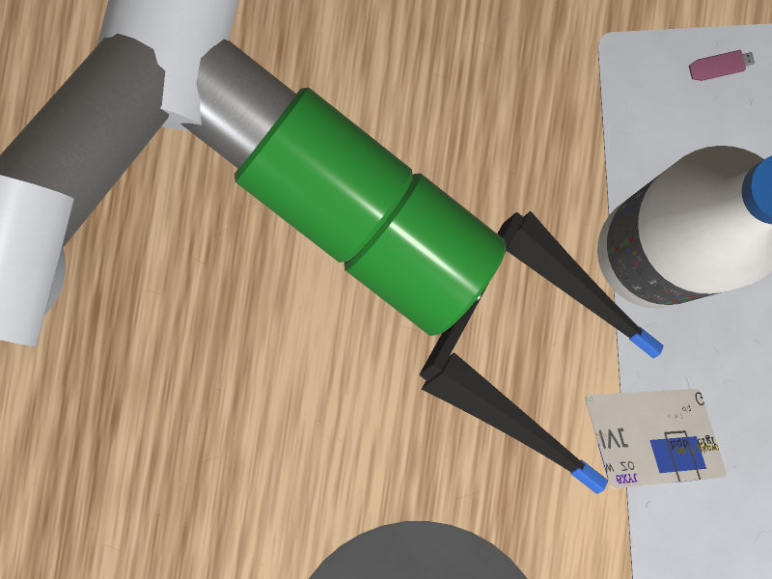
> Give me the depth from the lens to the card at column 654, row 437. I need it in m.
0.78
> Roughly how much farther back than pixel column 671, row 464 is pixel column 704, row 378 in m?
0.13
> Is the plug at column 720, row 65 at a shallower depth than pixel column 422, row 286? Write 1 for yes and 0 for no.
0
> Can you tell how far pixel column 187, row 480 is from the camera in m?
0.91
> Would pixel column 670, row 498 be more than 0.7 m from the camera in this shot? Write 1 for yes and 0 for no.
1
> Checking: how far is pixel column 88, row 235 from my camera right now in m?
0.92
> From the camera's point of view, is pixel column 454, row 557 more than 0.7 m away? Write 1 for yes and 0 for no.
1
